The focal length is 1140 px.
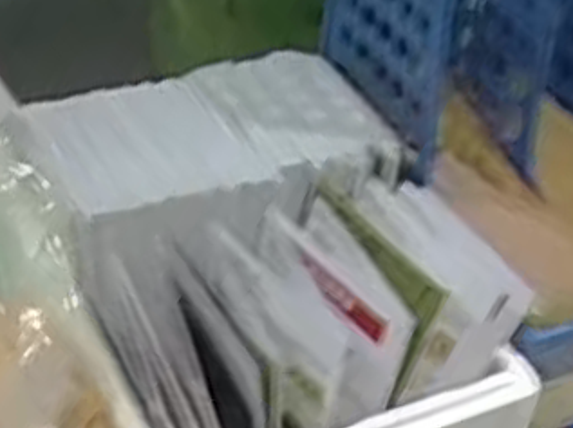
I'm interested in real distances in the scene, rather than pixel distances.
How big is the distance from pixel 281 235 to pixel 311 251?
1.9 centimetres

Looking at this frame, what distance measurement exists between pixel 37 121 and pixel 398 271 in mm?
230

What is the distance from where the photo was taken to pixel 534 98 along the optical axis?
0.728 m

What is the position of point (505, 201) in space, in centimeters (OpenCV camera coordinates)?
(13.0, -0.7, 70.0)

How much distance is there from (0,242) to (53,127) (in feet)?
0.333

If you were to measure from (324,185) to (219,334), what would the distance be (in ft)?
0.375

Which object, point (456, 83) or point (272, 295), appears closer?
point (272, 295)

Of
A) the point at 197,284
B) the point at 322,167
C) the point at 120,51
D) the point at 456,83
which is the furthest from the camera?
the point at 120,51

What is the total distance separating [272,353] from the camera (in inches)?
23.38

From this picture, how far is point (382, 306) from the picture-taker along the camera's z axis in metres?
0.595

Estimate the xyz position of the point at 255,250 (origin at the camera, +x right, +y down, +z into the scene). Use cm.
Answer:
(-1.6, 1.9, 61.0)

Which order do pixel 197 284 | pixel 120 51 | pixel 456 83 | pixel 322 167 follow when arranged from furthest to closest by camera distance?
pixel 120 51
pixel 456 83
pixel 322 167
pixel 197 284

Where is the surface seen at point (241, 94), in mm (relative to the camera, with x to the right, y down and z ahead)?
(-28, -72, 699)

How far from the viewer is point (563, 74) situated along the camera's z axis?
0.766 metres

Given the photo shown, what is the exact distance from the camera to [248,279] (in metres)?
0.597

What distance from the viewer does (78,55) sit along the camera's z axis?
39.99 inches

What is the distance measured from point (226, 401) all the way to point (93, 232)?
0.117 m

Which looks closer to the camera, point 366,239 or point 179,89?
point 366,239

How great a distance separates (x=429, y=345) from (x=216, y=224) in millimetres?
134

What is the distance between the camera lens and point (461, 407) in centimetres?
61.5

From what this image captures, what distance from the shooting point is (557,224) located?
26.63 inches

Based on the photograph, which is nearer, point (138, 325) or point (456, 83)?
point (138, 325)

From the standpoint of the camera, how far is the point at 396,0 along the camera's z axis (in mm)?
672
